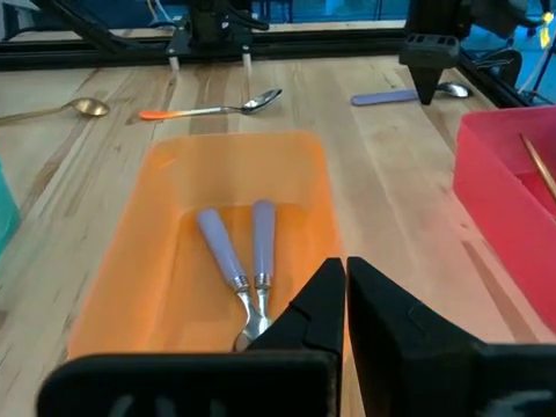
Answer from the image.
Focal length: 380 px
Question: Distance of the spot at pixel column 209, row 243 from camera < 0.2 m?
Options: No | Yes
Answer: No

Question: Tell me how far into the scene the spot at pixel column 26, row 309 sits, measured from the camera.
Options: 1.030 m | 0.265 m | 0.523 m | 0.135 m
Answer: 0.265 m

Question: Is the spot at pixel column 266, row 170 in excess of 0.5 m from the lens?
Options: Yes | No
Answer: No

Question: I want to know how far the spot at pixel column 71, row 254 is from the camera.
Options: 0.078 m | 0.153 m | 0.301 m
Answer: 0.301 m

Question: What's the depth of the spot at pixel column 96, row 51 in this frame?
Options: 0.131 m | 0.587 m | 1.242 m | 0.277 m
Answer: 0.587 m

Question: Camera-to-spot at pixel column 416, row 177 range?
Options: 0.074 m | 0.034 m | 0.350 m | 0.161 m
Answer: 0.350 m

